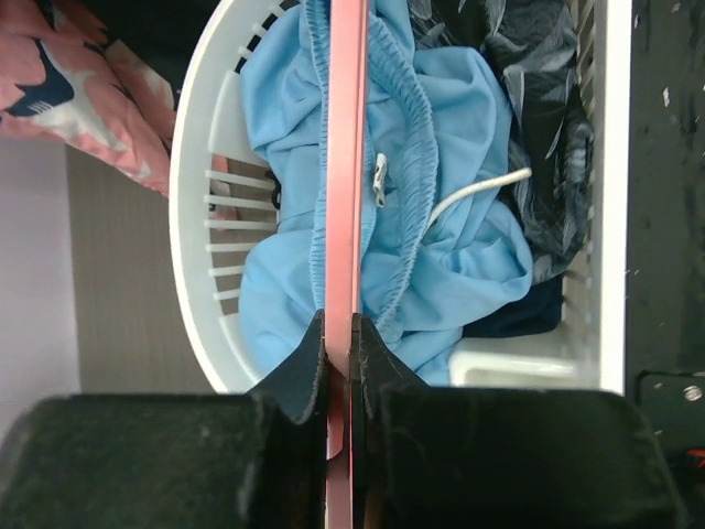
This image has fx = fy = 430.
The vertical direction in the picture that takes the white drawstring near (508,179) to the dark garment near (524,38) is up.
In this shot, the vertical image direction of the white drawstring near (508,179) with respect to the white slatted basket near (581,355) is up.
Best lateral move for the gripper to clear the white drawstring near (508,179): left.
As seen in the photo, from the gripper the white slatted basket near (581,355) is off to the right.
